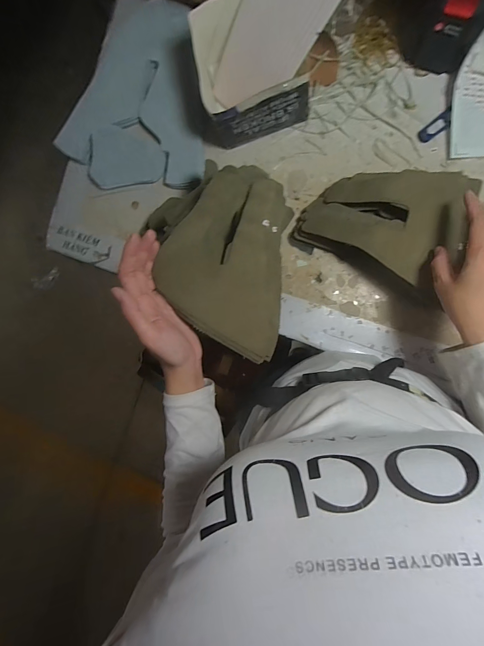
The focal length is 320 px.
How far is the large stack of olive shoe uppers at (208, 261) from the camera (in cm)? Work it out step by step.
Edge pixels: (254, 166), (254, 363)
Real span ≈ 21.9 cm
Span in the image = 363 − 166 = 197 px
Depth = focal length × real span / span in the image = 320 × 21.9 / 197 = 35.6 cm
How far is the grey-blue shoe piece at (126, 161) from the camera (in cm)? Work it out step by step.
Edge pixels: (89, 157), (166, 157)
Real span ≈ 12.2 cm
Span in the image = 166 − 89 = 77 px
Depth = focal length × real span / span in the image = 320 × 12.2 / 77 = 50.7 cm
